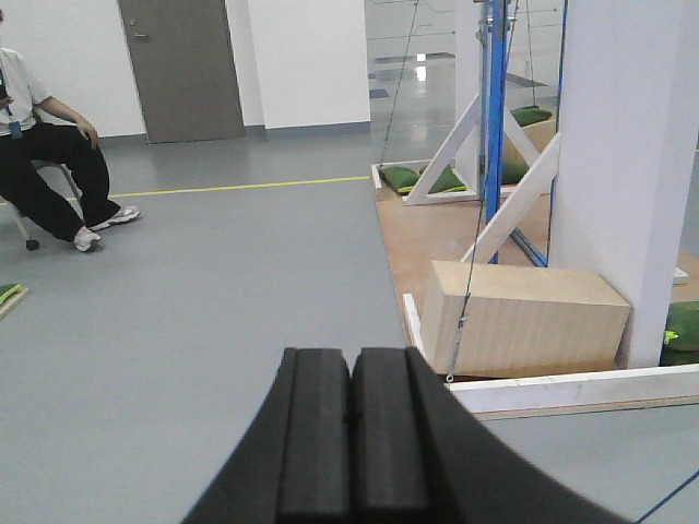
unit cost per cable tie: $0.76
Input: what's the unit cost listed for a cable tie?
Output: $0.76 each
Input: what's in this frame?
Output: An indoor space with a grey floor, a seated person at the left, a wooden box and a braced blue post on the right, and dark gripper fingers at the bottom.
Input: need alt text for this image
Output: Gripper-camera view across a grey floor toward a seated person and a wood-framed area with a blue post.
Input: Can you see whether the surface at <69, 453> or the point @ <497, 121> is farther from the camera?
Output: point @ <497, 121>
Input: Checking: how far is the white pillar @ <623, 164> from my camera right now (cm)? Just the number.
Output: 141
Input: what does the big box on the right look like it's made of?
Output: It looks like light-coloured wood or plywood.
